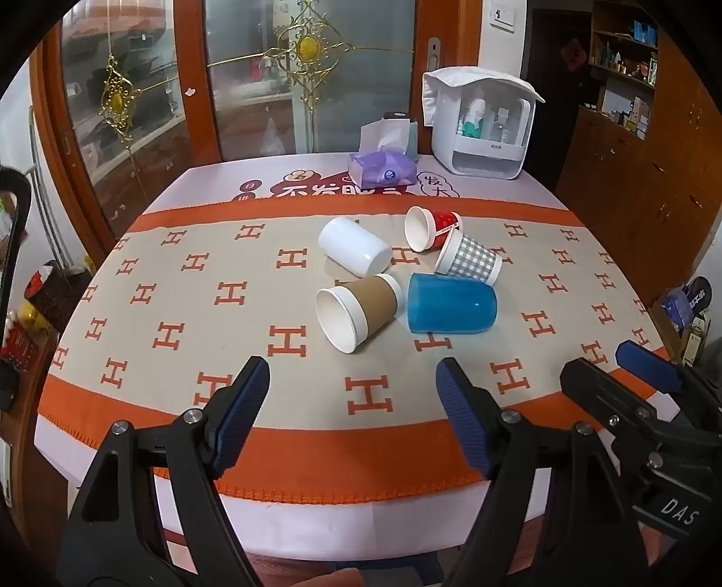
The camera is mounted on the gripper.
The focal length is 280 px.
When rendering a z-buffer whose values increase with distance from the camera, which has the smaller value, the blue translucent cup near (451, 309) or the purple tissue pack near (381, 170)? Answer in JSON.
Answer: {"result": "the blue translucent cup"}
Turn the photo upside down with a half-turn. Is the brown-sleeved paper cup near (357, 312) then to the right or left of the grey checked cup near (469, 260)? Answer in JSON.
Answer: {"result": "right"}
